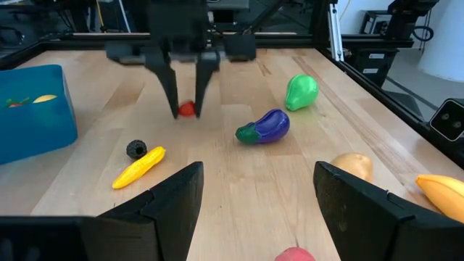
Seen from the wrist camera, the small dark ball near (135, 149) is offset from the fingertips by 12.2 centimetres to the left.
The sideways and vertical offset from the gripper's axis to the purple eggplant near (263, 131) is 2.5 centimetres to the right and 4.1 centimetres down.
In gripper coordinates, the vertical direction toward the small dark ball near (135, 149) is down.
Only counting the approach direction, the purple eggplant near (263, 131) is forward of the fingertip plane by 17.3 centimetres.
